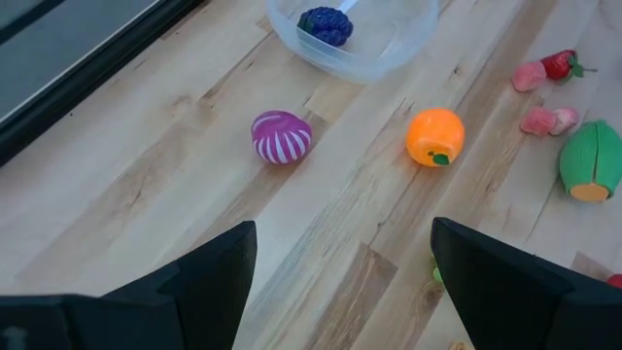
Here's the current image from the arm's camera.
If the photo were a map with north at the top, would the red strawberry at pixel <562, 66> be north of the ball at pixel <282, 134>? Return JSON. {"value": "yes"}
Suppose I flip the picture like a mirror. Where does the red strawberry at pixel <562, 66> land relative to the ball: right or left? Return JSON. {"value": "left"}
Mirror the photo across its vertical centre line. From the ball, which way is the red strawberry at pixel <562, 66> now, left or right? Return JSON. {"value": "left"}
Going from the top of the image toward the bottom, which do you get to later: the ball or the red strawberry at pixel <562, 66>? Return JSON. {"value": "the ball"}
